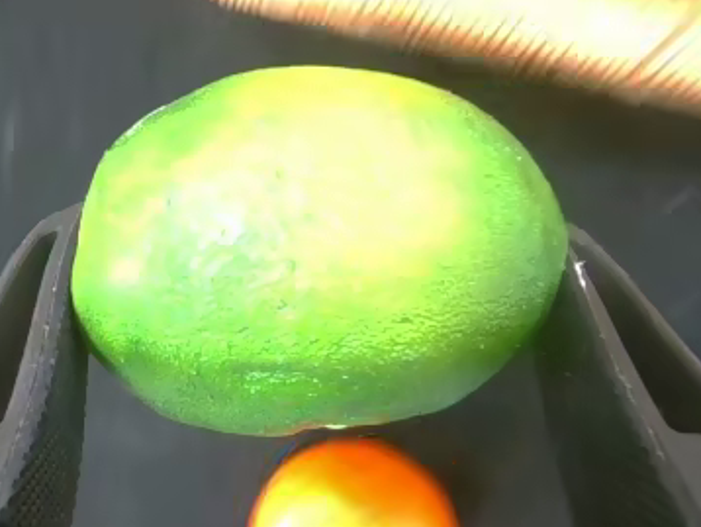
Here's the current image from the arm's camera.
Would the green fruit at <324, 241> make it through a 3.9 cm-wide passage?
no
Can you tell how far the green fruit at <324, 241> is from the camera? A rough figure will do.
Close to 8 cm.
